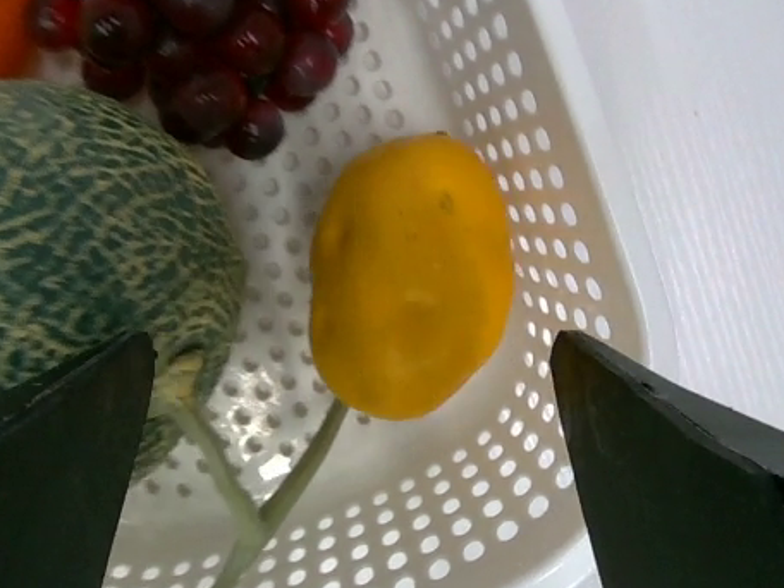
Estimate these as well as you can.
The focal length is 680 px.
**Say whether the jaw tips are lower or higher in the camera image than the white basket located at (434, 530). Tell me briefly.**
In the camera image, the jaw tips appear higher than the white basket located at (434, 530).

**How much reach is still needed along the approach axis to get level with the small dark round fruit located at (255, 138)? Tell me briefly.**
Still 8.0 cm.

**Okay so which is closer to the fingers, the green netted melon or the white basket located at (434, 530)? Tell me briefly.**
It would be the green netted melon.

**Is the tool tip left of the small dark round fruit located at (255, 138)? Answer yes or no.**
no

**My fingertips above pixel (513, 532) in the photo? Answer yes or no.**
Yes.

